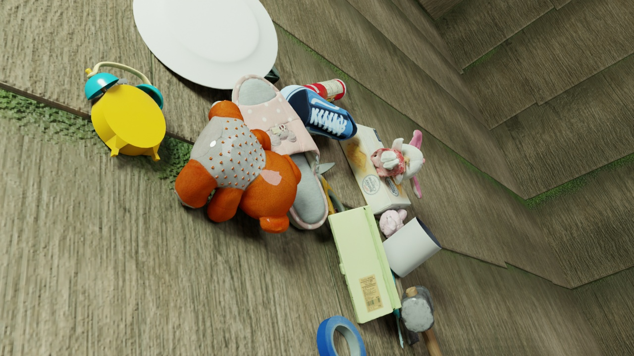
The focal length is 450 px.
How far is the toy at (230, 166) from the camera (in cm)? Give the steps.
Edges: (192, 146), (295, 197)
Physical size across the line of sight ≈ 15.9 cm
Size in the image = √((295 - 192)² + (197 - 146)²) = 115 px
Depth = focal length × physical size / size in the image = 450 × 15.9 / 115 = 62.2 cm
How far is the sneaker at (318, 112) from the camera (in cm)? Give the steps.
Edges: (280, 90), (354, 135)
Physical size across the line of sight ≈ 16.7 cm
Size in the image = √((354 - 280)² + (135 - 90)²) = 87 px
Depth = focal length × physical size / size in the image = 450 × 16.7 / 87 = 86.4 cm
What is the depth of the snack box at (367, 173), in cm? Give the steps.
Edges: (357, 124), (398, 209)
Physical size across the line of sight ≈ 21.5 cm
Size in the image = √((398 - 357)² + (209 - 124)²) = 94 px
Depth = focal length × physical size / size in the image = 450 × 21.5 / 94 = 102.9 cm
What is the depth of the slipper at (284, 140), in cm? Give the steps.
Edges: (249, 74), (322, 225)
Physical size across the line of sight ≈ 27.1 cm
Size in the image = √((322 - 249)² + (225 - 74)²) = 168 px
Depth = focal length × physical size / size in the image = 450 × 27.1 / 168 = 72.6 cm
